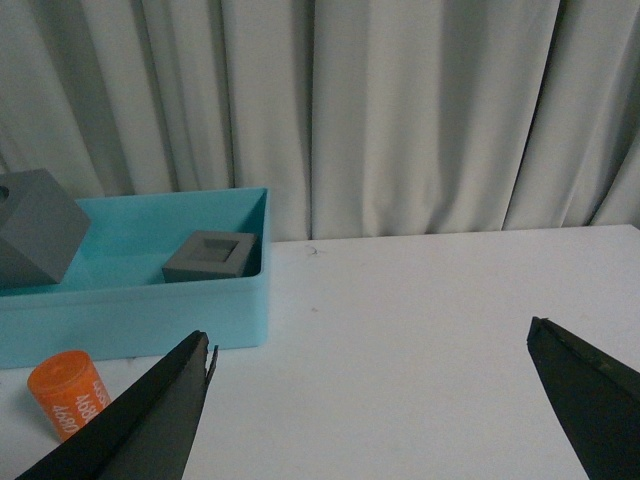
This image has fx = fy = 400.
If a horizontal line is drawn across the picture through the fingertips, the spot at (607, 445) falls below it.
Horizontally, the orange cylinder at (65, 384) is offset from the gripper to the left.
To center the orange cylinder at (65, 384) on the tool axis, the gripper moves 21.0 cm left and 18.2 cm down.
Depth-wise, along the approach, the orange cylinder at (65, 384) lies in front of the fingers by 13.8 cm.
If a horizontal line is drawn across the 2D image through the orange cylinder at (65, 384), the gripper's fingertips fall above it.
